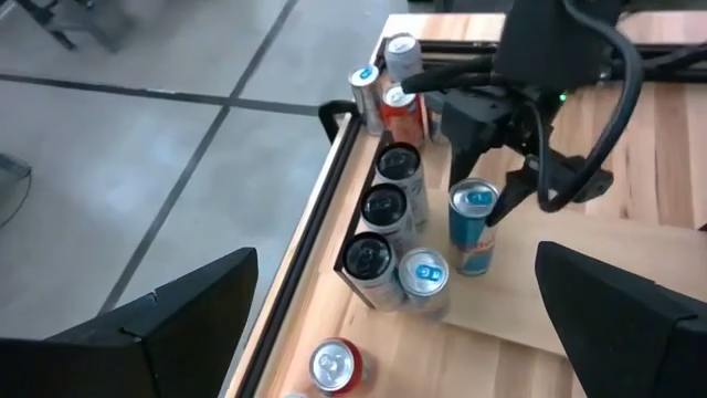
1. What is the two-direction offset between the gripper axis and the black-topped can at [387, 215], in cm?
right by 2.4cm / down by 9.5cm
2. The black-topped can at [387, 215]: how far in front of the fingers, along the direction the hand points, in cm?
approximately 27.4cm
